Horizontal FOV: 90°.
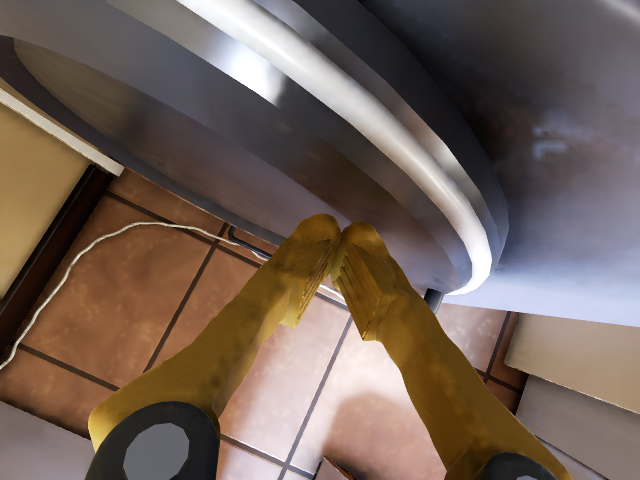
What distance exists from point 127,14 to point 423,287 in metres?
0.215

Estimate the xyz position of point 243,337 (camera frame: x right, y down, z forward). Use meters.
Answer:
(-0.018, 0.023, 0.074)

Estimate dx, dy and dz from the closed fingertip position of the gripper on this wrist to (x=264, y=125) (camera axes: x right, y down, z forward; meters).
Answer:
(-0.023, -0.038, -0.037)

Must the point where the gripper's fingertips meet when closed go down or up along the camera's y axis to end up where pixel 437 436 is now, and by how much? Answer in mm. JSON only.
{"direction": "down", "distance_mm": 46}

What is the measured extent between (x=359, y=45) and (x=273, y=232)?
0.328 metres

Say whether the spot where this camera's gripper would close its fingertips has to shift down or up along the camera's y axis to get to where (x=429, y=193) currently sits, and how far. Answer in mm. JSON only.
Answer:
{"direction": "up", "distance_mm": 17}

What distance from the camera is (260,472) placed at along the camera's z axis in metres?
0.636

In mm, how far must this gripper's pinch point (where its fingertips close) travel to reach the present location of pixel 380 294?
42

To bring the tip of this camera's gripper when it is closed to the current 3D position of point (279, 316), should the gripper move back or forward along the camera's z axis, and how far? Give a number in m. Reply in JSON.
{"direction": "back", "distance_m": 0.038}

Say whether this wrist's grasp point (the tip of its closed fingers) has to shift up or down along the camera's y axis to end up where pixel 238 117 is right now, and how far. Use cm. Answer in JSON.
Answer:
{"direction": "up", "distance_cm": 4.1}

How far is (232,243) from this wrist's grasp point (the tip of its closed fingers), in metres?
0.582

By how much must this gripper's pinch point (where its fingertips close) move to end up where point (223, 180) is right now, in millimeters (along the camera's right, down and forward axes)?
(-82, -49, 113)

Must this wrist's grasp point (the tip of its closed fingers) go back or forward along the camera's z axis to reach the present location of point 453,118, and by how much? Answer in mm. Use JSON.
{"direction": "back", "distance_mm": 40}

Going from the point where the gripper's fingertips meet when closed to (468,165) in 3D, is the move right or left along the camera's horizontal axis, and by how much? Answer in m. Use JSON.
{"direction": "right", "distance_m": 0.042}

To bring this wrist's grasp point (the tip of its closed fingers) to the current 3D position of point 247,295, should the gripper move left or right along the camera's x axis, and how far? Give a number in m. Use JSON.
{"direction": "left", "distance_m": 0.026}

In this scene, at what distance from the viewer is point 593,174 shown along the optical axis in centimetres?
9.9

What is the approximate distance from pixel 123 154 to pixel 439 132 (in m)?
0.335

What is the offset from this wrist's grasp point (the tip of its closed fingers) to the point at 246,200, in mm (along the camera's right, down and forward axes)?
(-72, -37, 147)

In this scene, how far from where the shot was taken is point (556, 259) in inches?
6.50

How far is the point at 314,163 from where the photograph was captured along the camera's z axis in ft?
0.354
